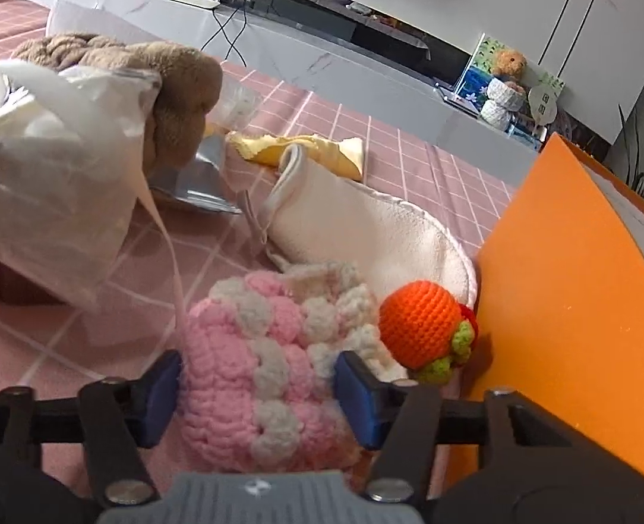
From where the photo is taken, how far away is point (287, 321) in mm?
137

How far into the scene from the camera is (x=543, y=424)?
7.7 cm

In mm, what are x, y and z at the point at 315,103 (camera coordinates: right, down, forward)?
(-4, -180, 485)

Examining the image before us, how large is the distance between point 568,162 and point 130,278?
0.234 metres

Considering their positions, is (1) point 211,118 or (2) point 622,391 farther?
(1) point 211,118

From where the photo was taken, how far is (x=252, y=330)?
0.132 m

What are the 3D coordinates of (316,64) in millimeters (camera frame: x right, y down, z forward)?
(-3, -650, 1375)

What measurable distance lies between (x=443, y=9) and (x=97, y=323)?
5.474 feet

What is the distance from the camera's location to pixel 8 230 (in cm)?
9.5

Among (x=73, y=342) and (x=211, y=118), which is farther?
(x=211, y=118)

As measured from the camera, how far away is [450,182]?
448mm

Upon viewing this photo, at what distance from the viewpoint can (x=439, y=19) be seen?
144.0 cm

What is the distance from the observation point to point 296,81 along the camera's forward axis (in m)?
1.415

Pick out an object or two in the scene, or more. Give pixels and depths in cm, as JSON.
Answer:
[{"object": "cream cloth pouch", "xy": [362, 226], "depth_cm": 28.3}, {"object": "bouquet", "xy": [42, 189], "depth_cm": 9.3}, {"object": "orange crochet ball", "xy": [422, 326], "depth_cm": 19.2}, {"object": "open orange box", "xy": [583, 303], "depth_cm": 14.1}, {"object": "yellow cloth", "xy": [335, 156], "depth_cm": 33.4}]

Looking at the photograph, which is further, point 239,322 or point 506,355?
point 506,355

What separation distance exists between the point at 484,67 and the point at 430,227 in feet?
4.813

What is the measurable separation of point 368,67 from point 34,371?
1437mm

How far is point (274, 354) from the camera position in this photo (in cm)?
12.7
